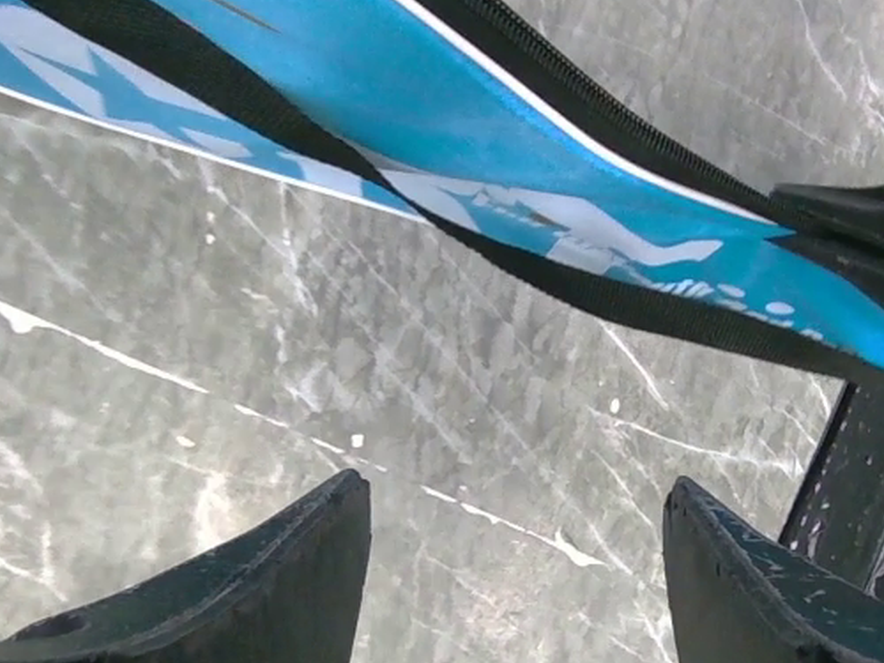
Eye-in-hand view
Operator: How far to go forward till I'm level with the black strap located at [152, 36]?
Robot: Around 11.2 cm to go.
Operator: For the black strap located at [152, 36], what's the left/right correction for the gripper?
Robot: About 9.6 cm to the left.
